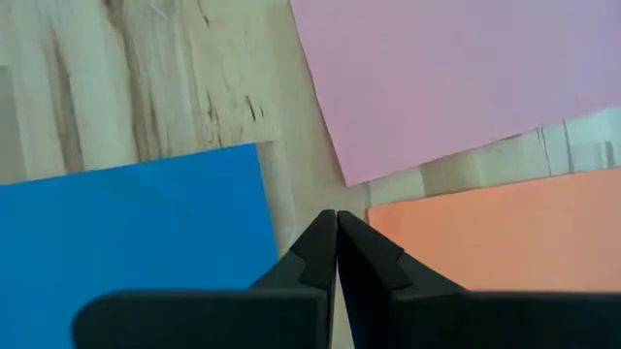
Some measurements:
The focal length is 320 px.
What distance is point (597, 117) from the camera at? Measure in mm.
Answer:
244 millimetres
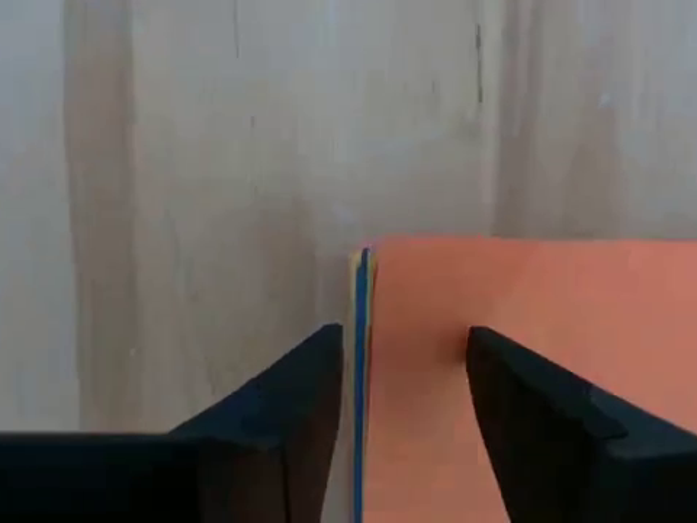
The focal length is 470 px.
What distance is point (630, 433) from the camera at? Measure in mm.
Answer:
58 millimetres
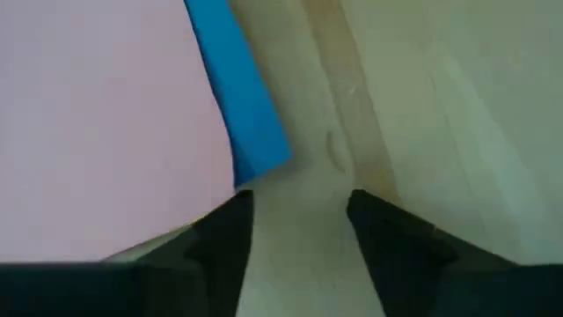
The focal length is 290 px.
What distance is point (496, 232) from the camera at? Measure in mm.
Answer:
86 millimetres
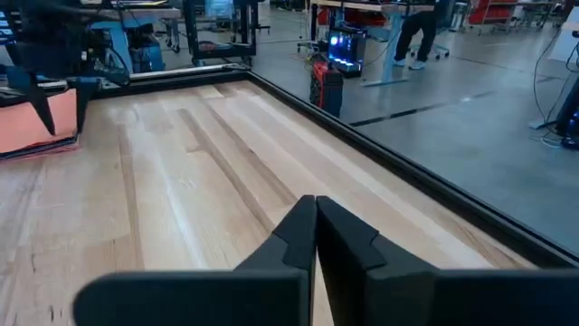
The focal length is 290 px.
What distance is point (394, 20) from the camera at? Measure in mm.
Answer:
2760 millimetres
